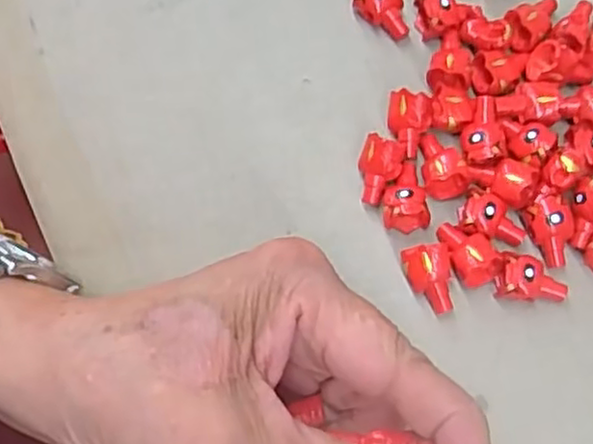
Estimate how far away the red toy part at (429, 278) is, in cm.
24.8
